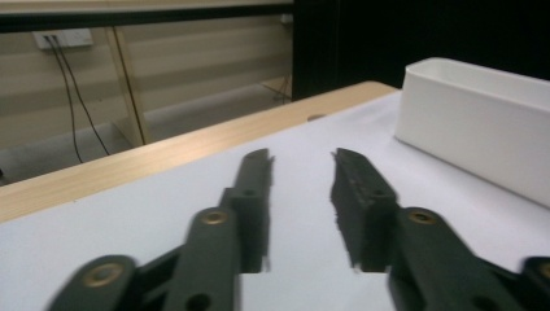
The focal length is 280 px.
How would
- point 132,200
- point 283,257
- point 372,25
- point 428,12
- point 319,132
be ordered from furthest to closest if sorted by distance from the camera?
point 372,25
point 428,12
point 319,132
point 132,200
point 283,257

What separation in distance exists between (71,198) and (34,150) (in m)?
1.49

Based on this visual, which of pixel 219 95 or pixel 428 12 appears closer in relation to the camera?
pixel 428 12

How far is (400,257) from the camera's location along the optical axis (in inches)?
2.63

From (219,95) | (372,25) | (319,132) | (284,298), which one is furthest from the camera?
(219,95)

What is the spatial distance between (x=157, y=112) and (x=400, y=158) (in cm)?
161.4

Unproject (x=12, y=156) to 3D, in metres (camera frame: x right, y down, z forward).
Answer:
(-1.277, 0.001, 1.358)

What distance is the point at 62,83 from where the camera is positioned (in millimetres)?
1089

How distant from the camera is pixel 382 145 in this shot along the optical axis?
0.37 meters

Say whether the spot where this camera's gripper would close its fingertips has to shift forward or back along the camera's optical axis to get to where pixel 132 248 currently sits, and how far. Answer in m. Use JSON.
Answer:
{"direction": "forward", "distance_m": 0.111}

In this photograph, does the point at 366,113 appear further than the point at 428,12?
No

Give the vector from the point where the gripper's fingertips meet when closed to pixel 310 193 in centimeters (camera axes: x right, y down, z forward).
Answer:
(2.7, 3.1, 17.4)

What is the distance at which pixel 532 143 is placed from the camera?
0.27 m

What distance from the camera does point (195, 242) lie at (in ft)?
0.20

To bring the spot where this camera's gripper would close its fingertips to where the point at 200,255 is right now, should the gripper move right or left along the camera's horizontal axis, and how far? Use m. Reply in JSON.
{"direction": "left", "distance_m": 0.025}

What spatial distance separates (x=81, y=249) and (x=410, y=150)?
366 mm

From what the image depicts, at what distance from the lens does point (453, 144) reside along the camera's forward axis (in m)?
0.32

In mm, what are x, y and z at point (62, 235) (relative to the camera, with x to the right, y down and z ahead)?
(-176, 66, 232)

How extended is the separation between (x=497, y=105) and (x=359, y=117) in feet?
0.60

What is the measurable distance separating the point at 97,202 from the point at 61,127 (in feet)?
3.79

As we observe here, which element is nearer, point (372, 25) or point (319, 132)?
point (319, 132)

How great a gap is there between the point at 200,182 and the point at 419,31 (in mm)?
1000

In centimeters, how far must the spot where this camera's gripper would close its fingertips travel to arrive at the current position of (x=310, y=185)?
18.8

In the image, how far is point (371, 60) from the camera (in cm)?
117.0

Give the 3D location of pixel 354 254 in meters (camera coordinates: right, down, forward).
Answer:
(0.023, 0.029, 0.081)

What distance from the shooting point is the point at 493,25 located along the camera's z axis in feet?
2.61

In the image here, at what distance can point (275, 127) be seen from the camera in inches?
17.44
